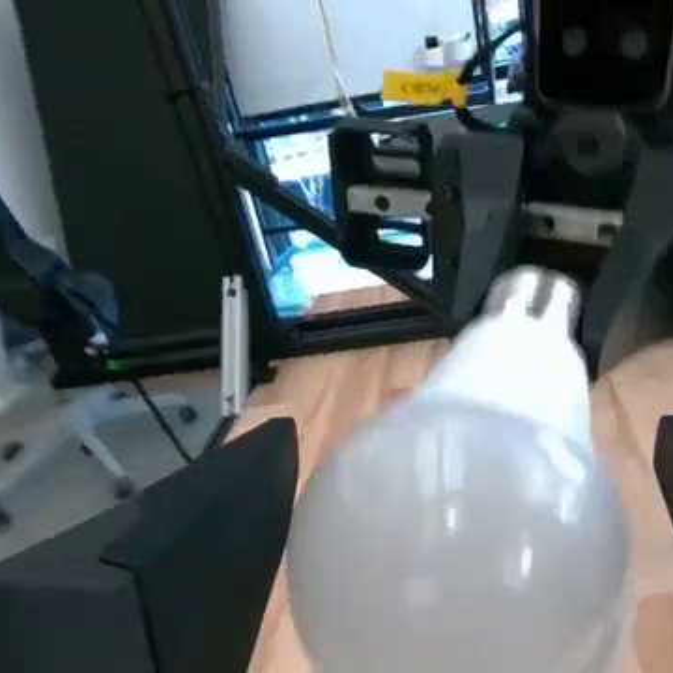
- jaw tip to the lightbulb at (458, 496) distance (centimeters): 3
